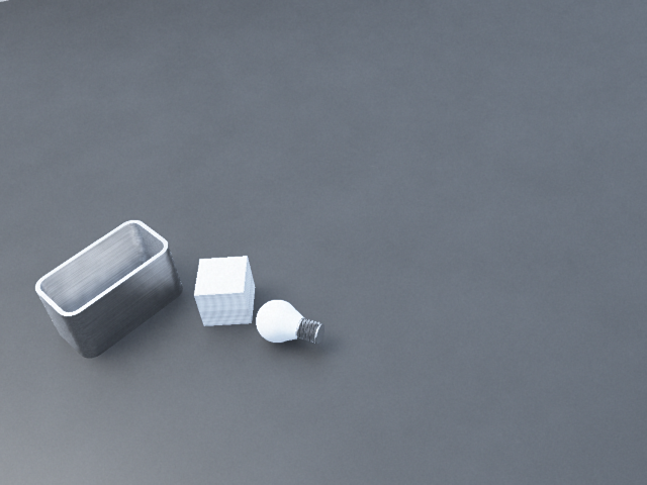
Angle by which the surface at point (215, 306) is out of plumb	0 deg
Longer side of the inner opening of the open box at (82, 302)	3in
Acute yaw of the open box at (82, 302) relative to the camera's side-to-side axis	45 deg
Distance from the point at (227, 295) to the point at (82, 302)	4in
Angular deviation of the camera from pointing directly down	45 deg
